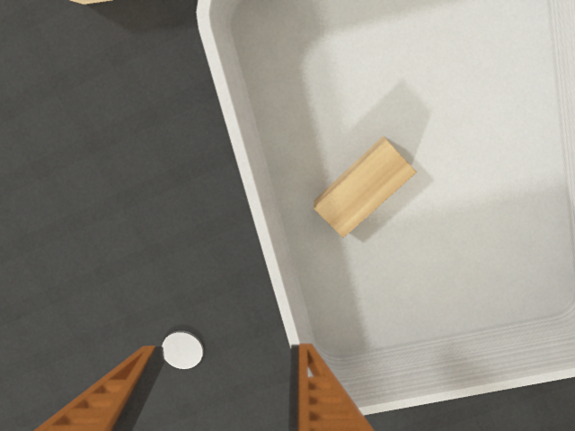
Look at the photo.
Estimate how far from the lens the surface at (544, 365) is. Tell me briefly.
18cm or so.
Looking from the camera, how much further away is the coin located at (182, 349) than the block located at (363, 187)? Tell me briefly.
Estimated 4cm.
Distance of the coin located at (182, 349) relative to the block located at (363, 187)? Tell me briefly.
Roughly 12cm.
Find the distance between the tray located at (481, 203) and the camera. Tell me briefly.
20cm or so.
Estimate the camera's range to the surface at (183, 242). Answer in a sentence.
The depth is 22cm.
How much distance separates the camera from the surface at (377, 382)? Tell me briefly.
Somewhere near 20cm.
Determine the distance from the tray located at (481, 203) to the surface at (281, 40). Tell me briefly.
Best guess: 11cm.
